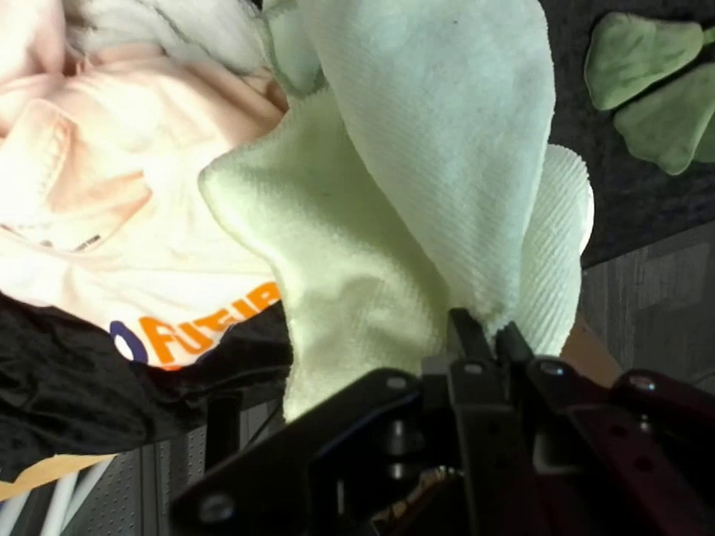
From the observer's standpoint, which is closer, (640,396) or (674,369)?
(640,396)

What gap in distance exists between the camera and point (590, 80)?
387 mm

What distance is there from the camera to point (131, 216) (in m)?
0.279

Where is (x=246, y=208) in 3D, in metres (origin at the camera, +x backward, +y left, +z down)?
(-0.182, 0.036, -0.020)

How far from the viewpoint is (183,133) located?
0.824 feet

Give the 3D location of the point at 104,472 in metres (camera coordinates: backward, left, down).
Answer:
(-1.321, 0.598, 0.485)

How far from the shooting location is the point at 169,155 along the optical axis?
0.857 ft

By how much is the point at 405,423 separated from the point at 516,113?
0.104 metres

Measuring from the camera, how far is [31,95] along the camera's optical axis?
0.237m

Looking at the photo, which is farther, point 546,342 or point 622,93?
point 622,93

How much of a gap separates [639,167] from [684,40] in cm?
10.9

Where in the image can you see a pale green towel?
(447,141)

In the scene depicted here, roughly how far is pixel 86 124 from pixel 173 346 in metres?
0.177

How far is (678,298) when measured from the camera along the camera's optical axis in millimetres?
1973

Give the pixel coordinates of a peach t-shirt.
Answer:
(127, 208)

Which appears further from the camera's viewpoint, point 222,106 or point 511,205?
point 222,106

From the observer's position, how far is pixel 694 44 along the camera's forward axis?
371mm

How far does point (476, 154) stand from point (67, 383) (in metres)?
0.446

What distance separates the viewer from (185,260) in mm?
300
